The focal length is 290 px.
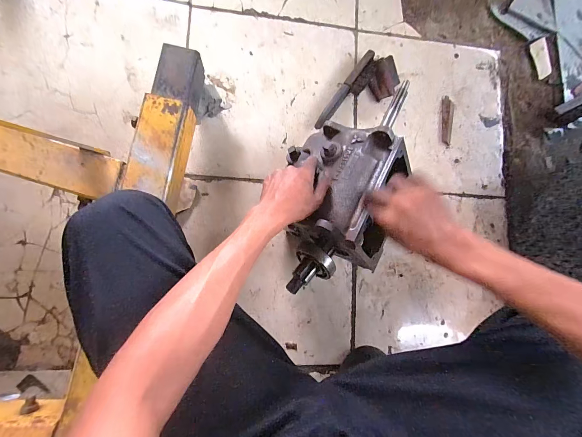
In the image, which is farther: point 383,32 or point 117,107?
point 383,32

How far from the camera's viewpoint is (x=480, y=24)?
2.508 ft

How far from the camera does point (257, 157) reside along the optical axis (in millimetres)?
656

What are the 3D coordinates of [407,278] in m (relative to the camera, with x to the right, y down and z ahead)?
(0.273, 0.141, 0.672)

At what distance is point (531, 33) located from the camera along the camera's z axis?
30.29 inches

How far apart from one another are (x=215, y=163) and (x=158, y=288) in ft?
1.23

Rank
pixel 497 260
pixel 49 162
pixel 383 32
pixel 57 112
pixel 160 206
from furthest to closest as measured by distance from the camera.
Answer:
1. pixel 383 32
2. pixel 57 112
3. pixel 49 162
4. pixel 160 206
5. pixel 497 260

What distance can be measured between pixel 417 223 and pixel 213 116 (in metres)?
0.49

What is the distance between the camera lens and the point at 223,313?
0.31 metres

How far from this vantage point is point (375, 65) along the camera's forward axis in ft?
2.25

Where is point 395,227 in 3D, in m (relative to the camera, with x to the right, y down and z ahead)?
(0.130, 0.011, 0.358)

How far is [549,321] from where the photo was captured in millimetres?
289

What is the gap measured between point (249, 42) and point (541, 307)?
0.73 m

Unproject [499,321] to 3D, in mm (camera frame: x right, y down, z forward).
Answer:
(306, 152, 423)

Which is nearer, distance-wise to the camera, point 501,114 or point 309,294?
point 309,294

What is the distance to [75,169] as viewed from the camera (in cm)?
45.0

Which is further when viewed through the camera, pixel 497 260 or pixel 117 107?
pixel 117 107

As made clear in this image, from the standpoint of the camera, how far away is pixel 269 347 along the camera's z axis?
41.0cm

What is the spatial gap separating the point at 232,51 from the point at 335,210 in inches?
18.85

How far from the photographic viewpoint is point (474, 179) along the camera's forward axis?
718 millimetres

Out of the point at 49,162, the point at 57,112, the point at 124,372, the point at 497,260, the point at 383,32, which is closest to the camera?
the point at 124,372

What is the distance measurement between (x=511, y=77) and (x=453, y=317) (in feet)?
2.09

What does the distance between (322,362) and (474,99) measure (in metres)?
0.75
